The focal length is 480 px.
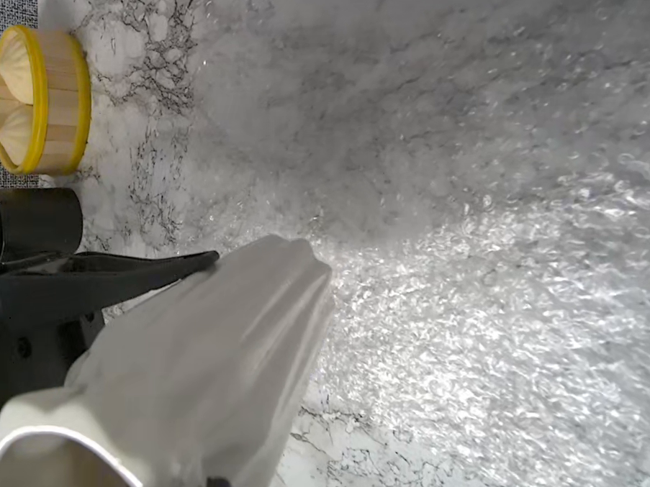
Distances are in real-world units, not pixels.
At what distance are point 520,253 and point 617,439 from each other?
81mm

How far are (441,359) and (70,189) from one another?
1.522ft

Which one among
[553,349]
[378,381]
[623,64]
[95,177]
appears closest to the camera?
[623,64]

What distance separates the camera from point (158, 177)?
17.21 inches

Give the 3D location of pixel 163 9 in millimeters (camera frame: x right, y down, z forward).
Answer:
(-146, -199, 416)

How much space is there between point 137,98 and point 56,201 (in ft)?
0.565

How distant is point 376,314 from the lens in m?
0.316

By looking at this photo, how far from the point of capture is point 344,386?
0.332 metres

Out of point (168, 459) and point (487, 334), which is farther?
point (487, 334)

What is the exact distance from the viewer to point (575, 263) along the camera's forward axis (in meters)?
0.258

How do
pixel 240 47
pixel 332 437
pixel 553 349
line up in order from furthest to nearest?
pixel 240 47
pixel 332 437
pixel 553 349

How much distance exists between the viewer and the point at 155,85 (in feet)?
1.413

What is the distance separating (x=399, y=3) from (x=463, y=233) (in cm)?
12.4

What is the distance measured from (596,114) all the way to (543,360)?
0.344 ft

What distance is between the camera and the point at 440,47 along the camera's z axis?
0.930 ft

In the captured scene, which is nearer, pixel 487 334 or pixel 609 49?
pixel 609 49

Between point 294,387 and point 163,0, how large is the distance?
387 mm

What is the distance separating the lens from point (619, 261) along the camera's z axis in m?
0.249

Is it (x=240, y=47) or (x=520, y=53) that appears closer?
(x=520, y=53)

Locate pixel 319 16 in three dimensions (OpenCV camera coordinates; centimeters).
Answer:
(-0.7, -13.7, 32.4)

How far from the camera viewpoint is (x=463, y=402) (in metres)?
0.290

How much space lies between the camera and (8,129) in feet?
1.595

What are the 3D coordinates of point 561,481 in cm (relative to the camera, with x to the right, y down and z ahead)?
(10.2, 10.3, 26.7)
